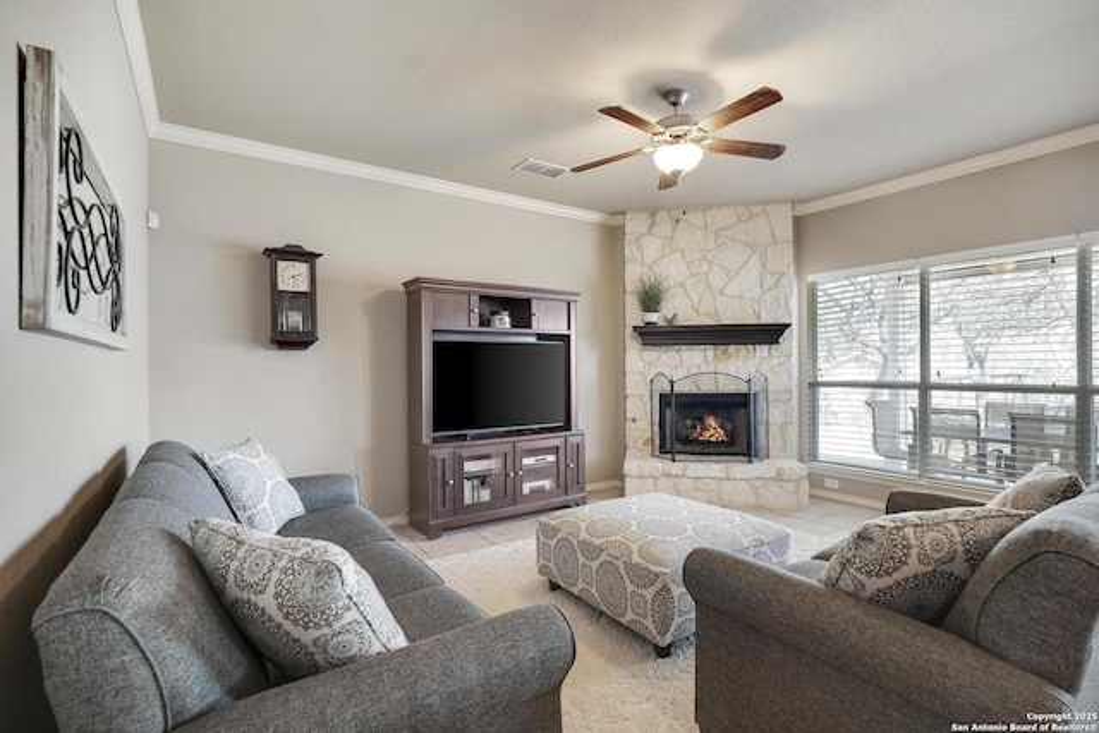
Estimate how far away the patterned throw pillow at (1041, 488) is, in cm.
151.1
